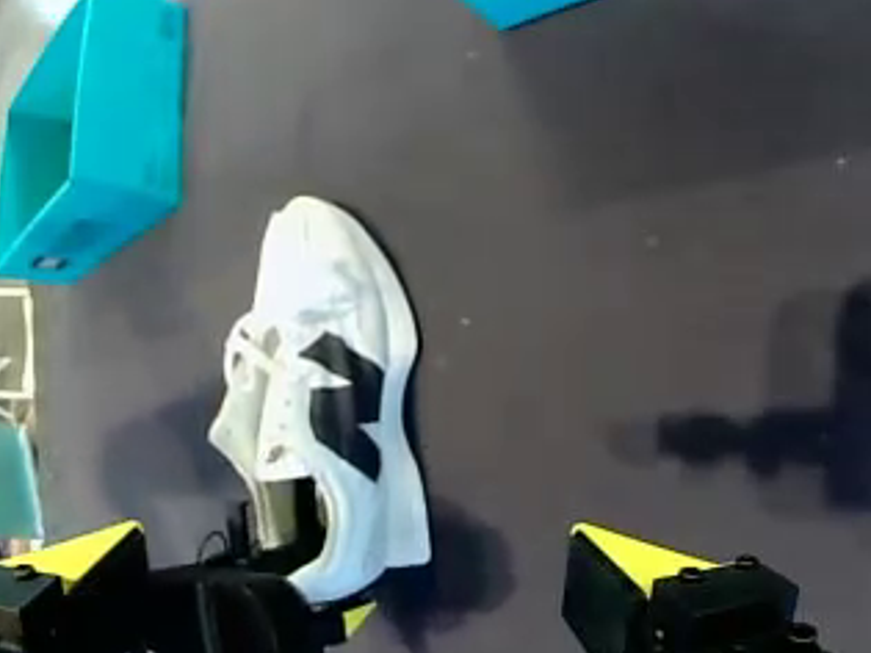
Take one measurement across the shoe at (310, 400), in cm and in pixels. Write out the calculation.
Actual span ≈ 12.4 cm
Endpoints: (223, 406), (405, 395)
Apparent span = √((405 - 223)² + (406 - 395)²) = 182 px
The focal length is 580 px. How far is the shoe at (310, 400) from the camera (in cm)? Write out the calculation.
Depth = focal length × actual span / apparent span = 580 × 12.4 / 182 = 39.5 cm
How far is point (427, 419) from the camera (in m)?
0.400
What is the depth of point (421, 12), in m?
0.415
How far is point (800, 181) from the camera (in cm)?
24.0
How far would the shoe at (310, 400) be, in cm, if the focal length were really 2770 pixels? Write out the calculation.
Depth = focal length × actual span / apparent span = 2770 × 12.4 / 182 = 188.7 cm
